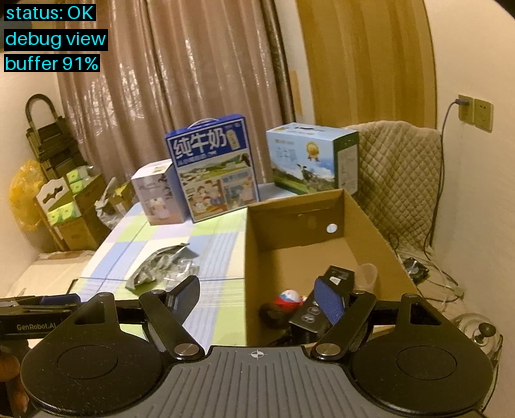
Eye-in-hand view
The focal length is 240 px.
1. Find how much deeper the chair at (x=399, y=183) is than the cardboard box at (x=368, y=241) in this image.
Approx. 374 millimetres
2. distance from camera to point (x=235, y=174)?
Approx. 700 millimetres
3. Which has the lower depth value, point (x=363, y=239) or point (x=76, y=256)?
Point (x=363, y=239)
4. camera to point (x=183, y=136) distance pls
Approx. 602 millimetres
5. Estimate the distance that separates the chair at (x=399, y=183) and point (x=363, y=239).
Approx. 512 millimetres
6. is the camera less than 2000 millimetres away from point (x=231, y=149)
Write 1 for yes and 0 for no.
1
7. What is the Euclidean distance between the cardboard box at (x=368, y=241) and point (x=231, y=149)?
Approx. 445 millimetres
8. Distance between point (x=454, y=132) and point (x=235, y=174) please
Approx. 789 millimetres
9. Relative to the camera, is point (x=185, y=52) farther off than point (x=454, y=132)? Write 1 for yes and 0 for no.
1
